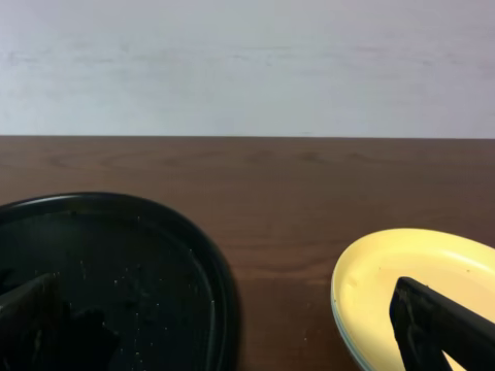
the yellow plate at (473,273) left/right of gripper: right
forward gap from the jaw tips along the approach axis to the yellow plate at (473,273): 17.7 centimetres
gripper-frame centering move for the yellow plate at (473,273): right 23.5 centimetres / down 13.4 centimetres
